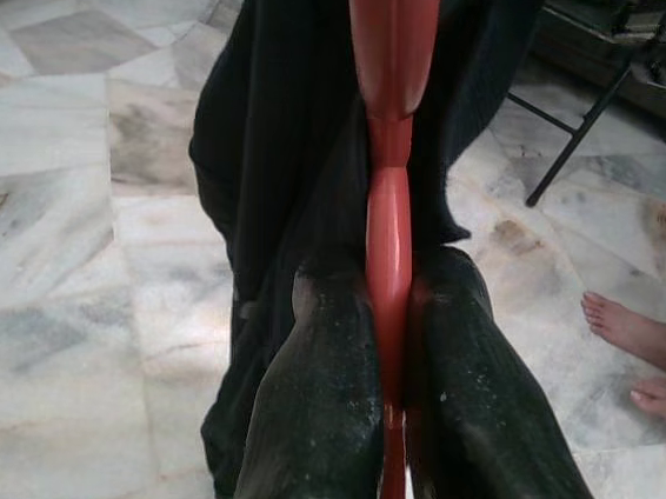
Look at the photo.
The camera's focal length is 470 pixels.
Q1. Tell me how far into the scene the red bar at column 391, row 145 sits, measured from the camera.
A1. Close to 0.085 meters.

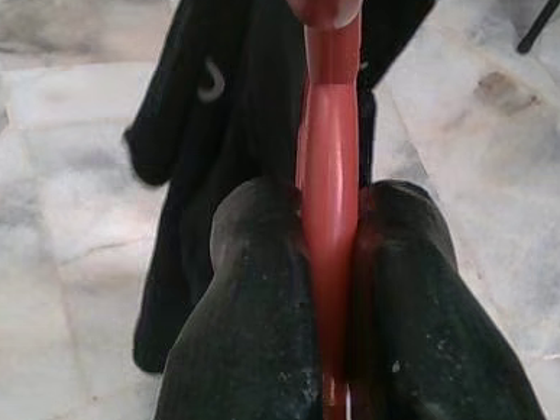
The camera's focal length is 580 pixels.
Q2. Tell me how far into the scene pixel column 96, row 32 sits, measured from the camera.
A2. Close to 0.991 meters.

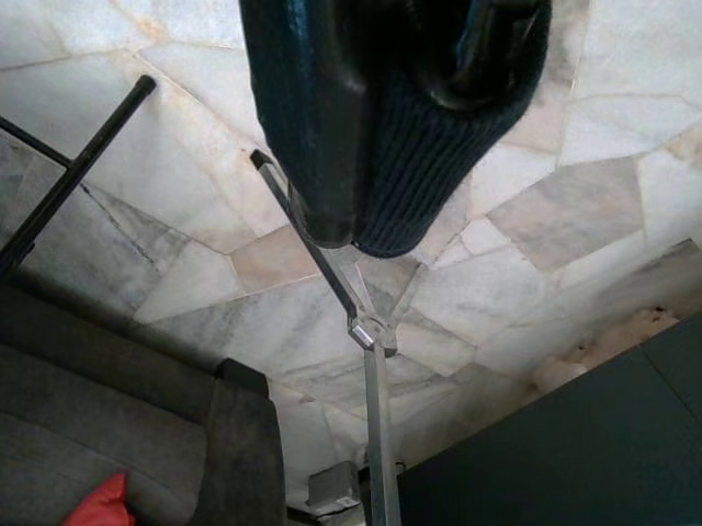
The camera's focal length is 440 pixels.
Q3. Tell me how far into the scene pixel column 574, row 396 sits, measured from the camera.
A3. Close to 0.856 meters.

